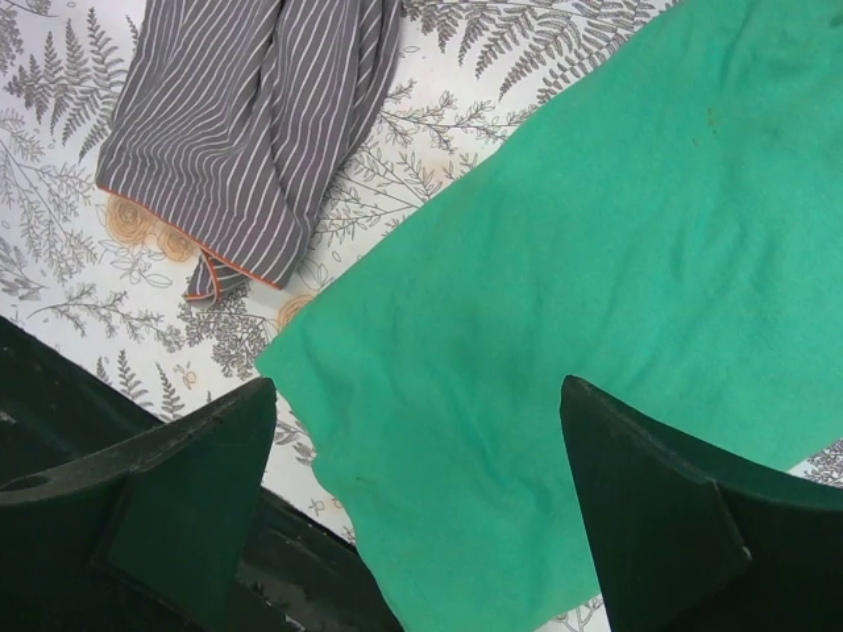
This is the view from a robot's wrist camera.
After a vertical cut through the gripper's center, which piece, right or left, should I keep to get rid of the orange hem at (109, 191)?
right
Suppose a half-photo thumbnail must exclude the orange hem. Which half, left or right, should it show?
right
